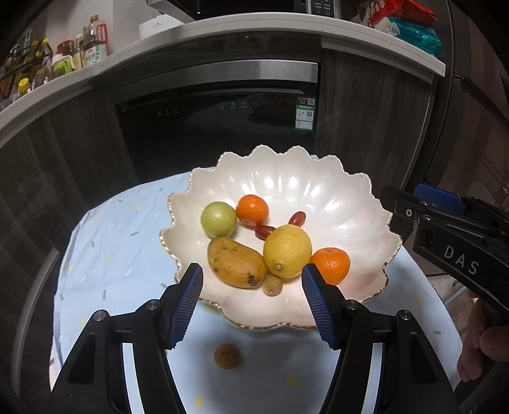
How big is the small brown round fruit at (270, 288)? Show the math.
Actual size ≈ 2.2 cm
Edge pixels: (267, 295), (277, 276)
Size in pixels = sqrt((277 - 267)^2 + (295 - 276)^2) = 21 px
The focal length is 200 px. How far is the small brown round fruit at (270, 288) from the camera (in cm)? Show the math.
Depth = focal length * actual size / size in pixels = 200 * 2.2 / 21 = 21.0 cm
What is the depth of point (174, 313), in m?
0.072
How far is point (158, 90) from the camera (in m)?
0.394
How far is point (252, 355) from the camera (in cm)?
16.3
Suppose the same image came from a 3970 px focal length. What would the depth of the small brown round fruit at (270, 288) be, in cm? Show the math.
Depth = focal length * actual size / size in pixels = 3970 * 2.2 / 21 = 415.9 cm
